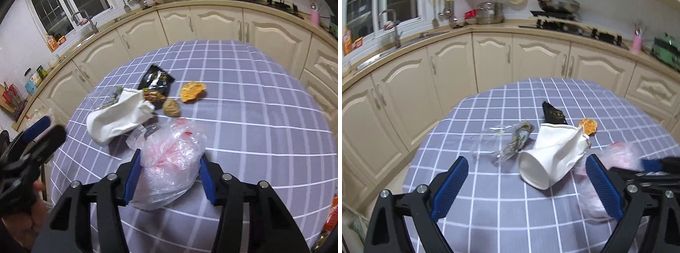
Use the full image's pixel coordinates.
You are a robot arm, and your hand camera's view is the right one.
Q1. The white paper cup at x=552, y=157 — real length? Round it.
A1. I'd say 10 centimeters.

